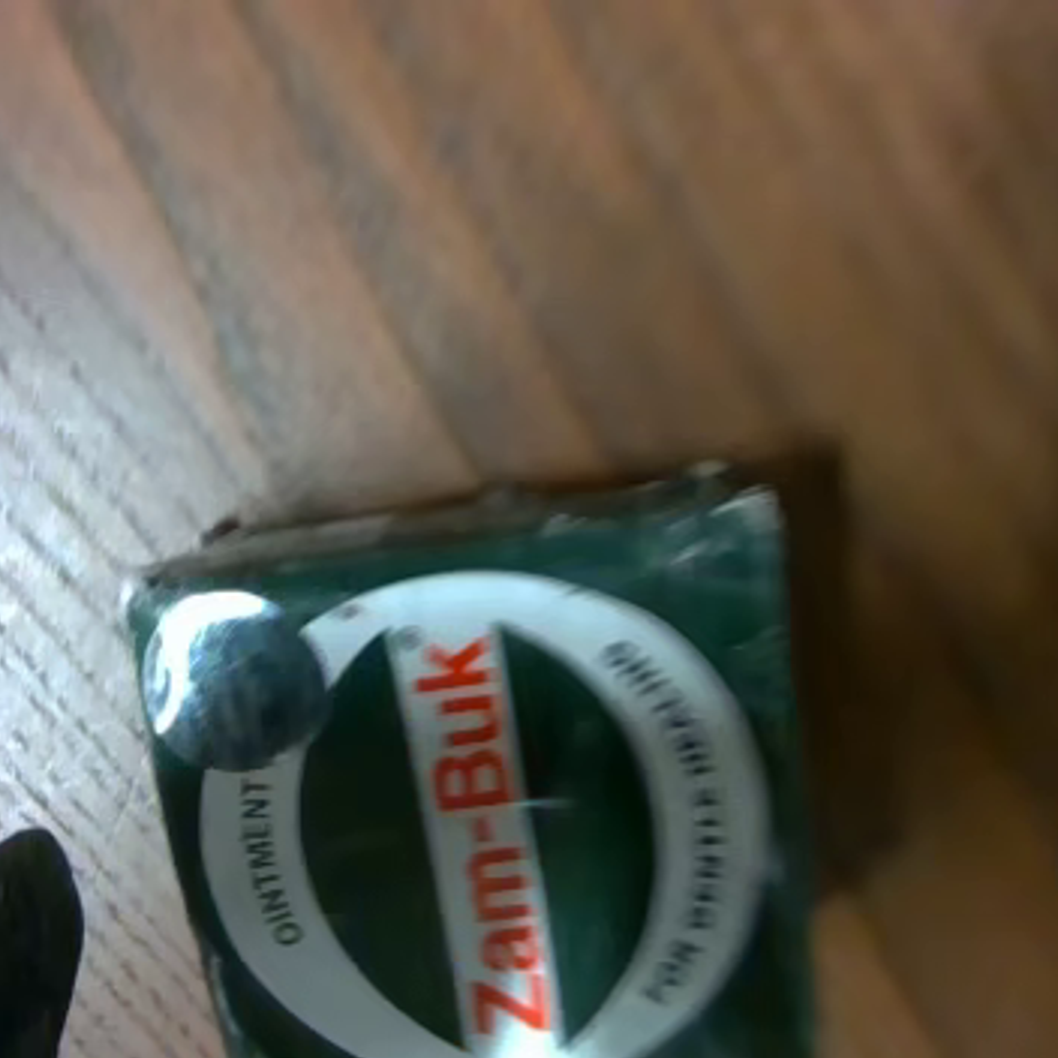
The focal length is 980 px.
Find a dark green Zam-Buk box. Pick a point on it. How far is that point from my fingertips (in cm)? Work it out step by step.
Where the fingertips would meet: at (539, 894), depth: about 9.5 cm
Dark green Zam-Buk box: at (473, 704), depth: about 9.2 cm
Ahead = object depth - fingertip depth = 9.2 - 9.5 = -0.3 cm
Right of the fingertips: about -0.6 cm
Down from the fingertips: about -1.9 cm
Distance = sqrt(ahead^2 + right^2 + down^2) = sqrt((-0.3)^2 + (-0.6)^2 + (-1.9)^2) = 2.0 cm
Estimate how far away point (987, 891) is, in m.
0.123
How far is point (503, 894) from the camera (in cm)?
9.5
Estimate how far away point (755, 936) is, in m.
0.097
